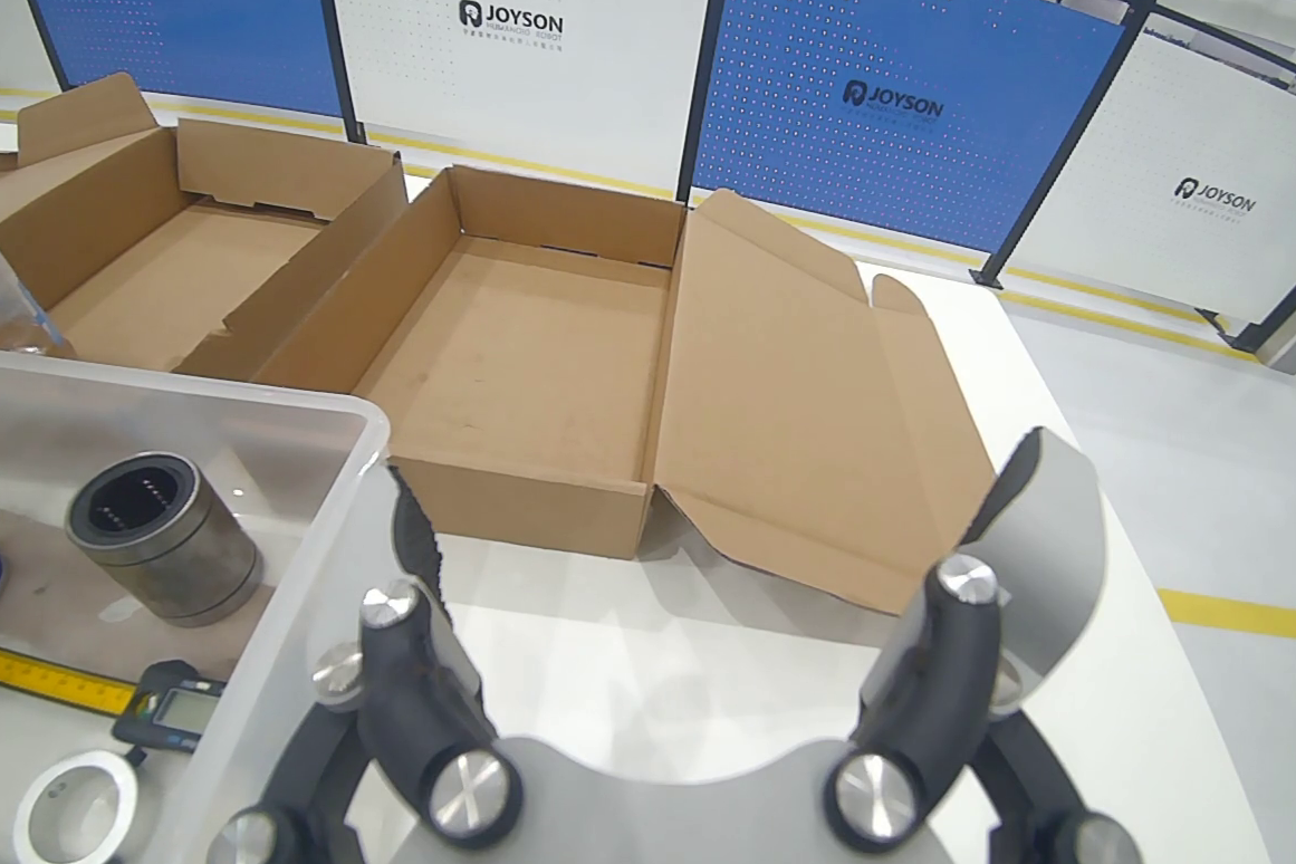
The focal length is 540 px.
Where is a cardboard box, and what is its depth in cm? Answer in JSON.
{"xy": [563, 354], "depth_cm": 41.4}
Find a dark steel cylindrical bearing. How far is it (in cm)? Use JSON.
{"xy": [185, 534], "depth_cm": 21.0}
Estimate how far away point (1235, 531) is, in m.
1.52
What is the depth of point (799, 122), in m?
2.12
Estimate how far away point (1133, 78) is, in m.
1.82
